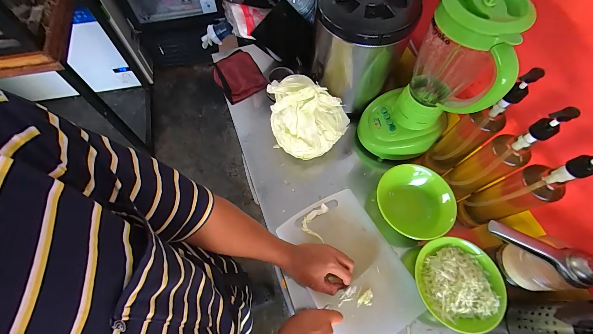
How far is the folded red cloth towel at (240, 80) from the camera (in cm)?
78.4
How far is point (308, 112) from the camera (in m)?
0.56
